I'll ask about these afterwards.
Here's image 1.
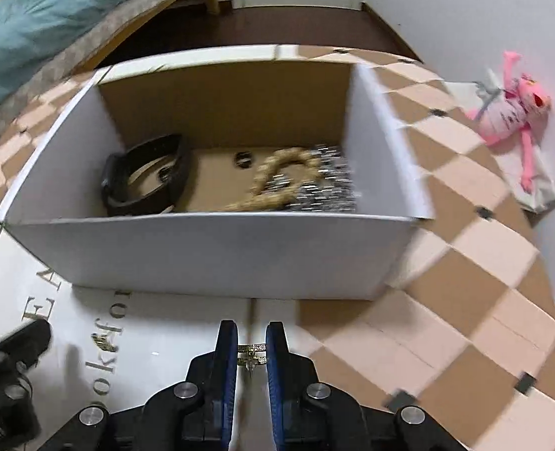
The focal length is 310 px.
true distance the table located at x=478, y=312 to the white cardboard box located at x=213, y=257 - 0.147 metres
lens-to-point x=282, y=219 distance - 0.095 metres
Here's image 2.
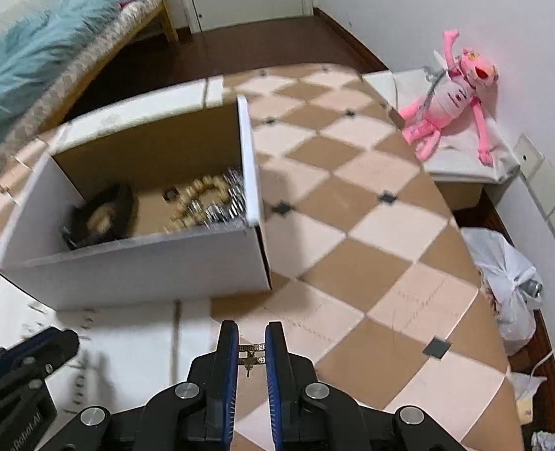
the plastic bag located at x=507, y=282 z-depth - 0.434 metres
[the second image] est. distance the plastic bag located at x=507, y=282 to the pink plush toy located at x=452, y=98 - 0.424 metres
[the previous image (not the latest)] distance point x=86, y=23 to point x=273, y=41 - 1.076 metres
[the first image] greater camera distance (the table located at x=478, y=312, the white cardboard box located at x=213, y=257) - the table
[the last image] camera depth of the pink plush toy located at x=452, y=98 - 0.592 metres
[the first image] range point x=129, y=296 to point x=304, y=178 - 0.126 metres
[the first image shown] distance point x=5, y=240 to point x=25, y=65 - 0.443 metres
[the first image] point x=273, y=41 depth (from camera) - 1.388 metres
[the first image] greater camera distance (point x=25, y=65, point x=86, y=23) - point x=86, y=23
